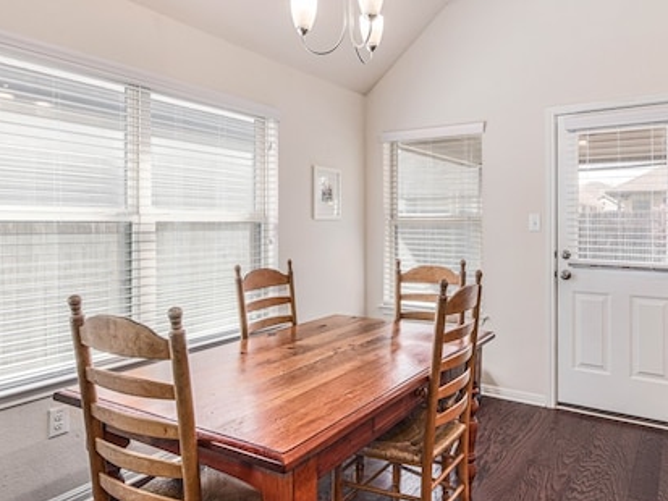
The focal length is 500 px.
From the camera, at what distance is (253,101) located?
130 inches

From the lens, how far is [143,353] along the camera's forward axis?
131 centimetres

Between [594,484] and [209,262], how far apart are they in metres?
2.43

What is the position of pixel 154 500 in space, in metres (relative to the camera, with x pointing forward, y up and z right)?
(1.38, -0.66, -0.47)

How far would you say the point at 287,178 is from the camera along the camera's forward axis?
357 centimetres

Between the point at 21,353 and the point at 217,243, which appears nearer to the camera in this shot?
the point at 21,353

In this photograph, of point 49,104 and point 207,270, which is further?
point 207,270

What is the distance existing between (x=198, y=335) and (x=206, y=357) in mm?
1015

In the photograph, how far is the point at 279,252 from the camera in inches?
139

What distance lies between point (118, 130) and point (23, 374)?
1222 millimetres

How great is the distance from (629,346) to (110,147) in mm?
3287

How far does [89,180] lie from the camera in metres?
2.54

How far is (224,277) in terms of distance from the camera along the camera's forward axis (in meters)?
3.24

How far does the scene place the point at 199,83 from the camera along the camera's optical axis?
2974 millimetres

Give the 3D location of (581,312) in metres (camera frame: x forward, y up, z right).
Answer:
(3.27, -0.43, 1.70)

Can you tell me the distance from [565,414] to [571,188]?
154 centimetres

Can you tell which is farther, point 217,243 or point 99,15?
point 217,243

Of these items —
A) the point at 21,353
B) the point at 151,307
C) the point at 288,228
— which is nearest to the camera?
the point at 21,353

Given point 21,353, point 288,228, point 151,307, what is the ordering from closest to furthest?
1. point 21,353
2. point 151,307
3. point 288,228

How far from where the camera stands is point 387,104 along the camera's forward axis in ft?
13.6

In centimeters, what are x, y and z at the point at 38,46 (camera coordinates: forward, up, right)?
(227, 88, -126)

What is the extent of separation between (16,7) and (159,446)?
1935 mm

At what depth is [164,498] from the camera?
4.51 ft
